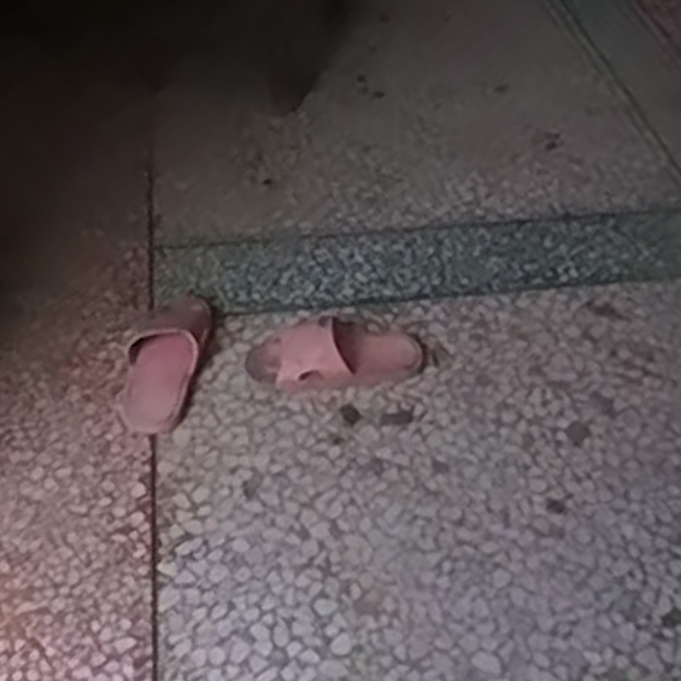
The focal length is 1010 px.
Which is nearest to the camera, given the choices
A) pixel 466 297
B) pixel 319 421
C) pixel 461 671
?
pixel 461 671

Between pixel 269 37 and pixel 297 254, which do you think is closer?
pixel 297 254

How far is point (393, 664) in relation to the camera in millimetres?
958

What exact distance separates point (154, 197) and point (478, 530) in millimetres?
693

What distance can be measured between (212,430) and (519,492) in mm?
349

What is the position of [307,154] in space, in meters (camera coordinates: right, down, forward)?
(-0.050, -0.285, 1.541)

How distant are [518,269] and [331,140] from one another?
0.385 m

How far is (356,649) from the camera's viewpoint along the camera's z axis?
970 mm

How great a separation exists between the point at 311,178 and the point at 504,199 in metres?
0.285

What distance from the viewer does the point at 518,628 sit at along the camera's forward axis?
0.989 m

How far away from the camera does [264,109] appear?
1.619 meters

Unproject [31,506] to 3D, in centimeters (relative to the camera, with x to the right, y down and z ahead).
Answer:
(-32.6, 17.5, 108.0)

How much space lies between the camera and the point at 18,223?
4.494 ft

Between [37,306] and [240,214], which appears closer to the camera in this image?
[37,306]

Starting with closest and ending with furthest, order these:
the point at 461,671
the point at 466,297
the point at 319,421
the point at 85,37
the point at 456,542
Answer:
the point at 461,671
the point at 456,542
the point at 319,421
the point at 466,297
the point at 85,37

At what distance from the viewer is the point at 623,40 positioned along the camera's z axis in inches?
70.17

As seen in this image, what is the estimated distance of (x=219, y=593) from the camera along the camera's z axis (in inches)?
39.68

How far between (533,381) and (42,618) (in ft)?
1.995

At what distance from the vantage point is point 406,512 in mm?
1082

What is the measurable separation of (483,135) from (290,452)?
2.215 ft

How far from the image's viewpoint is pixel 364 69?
167.3 centimetres

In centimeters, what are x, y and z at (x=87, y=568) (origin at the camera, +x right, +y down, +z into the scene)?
(-25.4, 22.8, 102.8)

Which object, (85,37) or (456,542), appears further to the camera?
(85,37)
